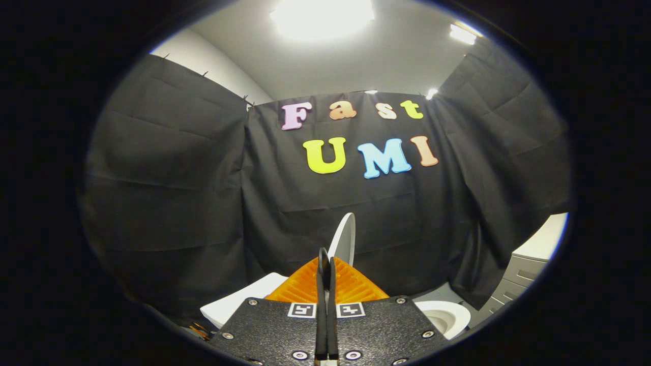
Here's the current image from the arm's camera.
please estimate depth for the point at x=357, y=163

Close to 108.7 cm.

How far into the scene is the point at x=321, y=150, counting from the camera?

I'd say 111.4 cm.

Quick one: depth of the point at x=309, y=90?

224.9 cm from the camera.

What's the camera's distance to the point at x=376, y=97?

Its depth is about 122.7 cm.

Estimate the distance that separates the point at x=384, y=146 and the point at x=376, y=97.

Around 61.2 cm, point to point.

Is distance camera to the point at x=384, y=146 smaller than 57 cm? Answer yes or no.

No.

